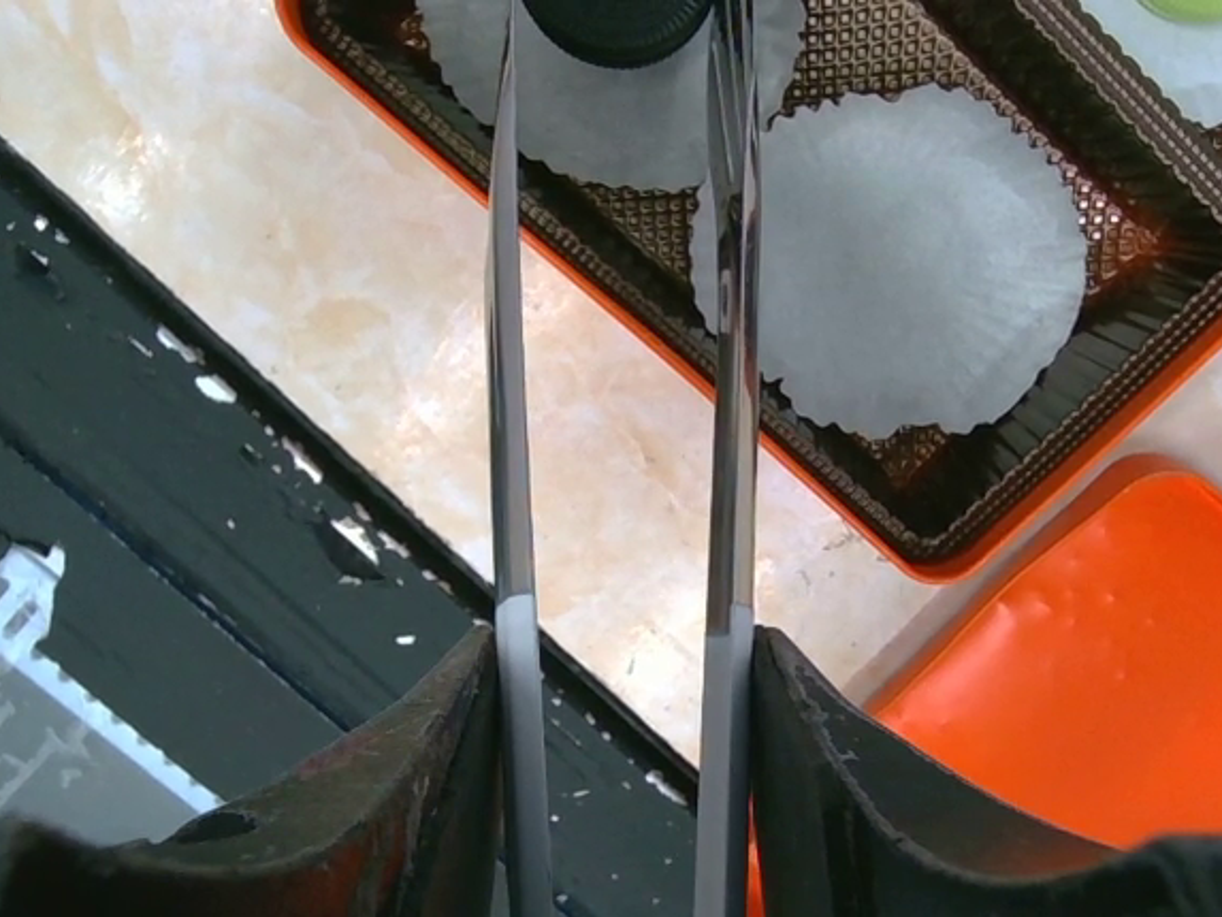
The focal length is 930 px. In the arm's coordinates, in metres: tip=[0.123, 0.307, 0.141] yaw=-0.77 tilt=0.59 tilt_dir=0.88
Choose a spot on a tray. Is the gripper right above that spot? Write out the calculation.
Tray: at (1214, 207)
Spot straight below the gripper: (666, 464)
Error right in the image ≈ 0.123 m
Error up in the image ≈ 0.072 m
Image right, in the arm's axes = (cos(yaw), sin(yaw)) = (cos(-0.77), sin(-0.77)) = (0.718, -0.696)
Image up, in the arm's axes = (-sin(yaw), cos(yaw)) = (0.696, 0.718)
Move = error right × image right + error up × image up = 0.123 × (0.718, -0.696) + 0.072 × (0.696, 0.718) = (0.138, -0.034) m
Goal = tip + move = (0.123, 0.307) + (0.138, -0.034) = (0.261, 0.273) m
Distance to move = √(0.138² + (-0.034)²) = 0.142 m
Lined up (within 0.02 m)? 0.142 ≥ 0.02, so no
